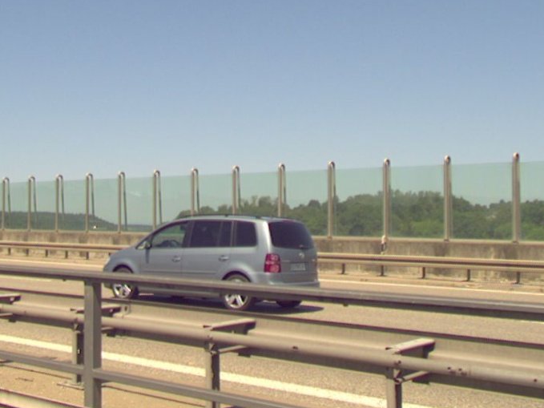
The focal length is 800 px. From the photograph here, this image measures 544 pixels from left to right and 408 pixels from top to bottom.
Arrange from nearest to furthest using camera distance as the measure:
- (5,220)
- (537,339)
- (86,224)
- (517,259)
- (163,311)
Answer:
(537,339), (163,311), (517,259), (86,224), (5,220)

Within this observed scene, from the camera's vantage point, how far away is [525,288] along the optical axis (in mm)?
22161

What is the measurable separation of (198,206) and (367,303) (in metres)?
19.0

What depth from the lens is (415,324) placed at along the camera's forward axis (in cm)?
1304

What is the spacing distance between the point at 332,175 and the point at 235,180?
4004 mm

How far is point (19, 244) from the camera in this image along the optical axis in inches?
1431

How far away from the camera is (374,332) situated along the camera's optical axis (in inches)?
459

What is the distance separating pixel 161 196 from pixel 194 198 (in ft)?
6.17

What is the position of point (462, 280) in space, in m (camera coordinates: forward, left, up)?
(12.51, -2.81, -1.11)

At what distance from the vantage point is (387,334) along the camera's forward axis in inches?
445

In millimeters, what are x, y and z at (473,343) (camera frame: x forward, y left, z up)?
(10962, -2590, -1779)

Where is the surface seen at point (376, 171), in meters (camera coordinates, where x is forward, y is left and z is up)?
(26.33, -3.29, 1.01)

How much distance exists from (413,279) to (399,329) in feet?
2.75

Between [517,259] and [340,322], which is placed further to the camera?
[517,259]

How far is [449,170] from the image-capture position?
983 inches

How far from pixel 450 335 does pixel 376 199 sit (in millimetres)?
14821

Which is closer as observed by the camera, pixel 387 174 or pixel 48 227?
pixel 387 174

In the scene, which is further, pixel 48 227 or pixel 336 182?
pixel 48 227

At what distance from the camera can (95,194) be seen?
111ft

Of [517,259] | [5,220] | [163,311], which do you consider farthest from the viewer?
[5,220]

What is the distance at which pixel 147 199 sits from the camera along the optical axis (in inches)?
1250

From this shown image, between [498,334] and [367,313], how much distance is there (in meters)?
1.83

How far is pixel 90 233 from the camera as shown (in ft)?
111
